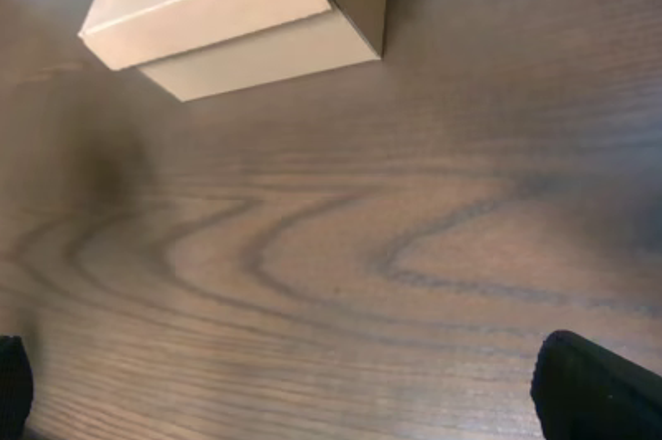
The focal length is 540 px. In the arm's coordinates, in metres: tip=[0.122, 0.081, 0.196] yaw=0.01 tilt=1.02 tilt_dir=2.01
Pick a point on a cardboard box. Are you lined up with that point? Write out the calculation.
Cardboard box: at (239, 5)
Going straight down, the gripper lands at: (527, 416)
Error right in the picture ≈ -0.103 m
Error up in the picture ≈ 0.228 m
Picture right, in the arm's axes = (cos(yaw), sin(yaw)) = (cos(0.01), sin(0.01)) = (1.000, 0.010)
Picture up, in the arm's axes = (-sin(yaw), cos(yaw)) = (-0.010, 1.000)
Move = error right · picture right + error up · picture up = -0.103 · (1.000, 0.010) + 0.228 · (-0.010, 1.000) = (-0.105, 0.227) m
Goal = tip + move = (0.122, 0.081) + (-0.105, 0.227) = (0.017, 0.308) m
Length of the move = √((-0.105)² + 0.227²) = 0.250 m
Lined up (within 0.02 m)? 0.250 ≥ 0.02, so no
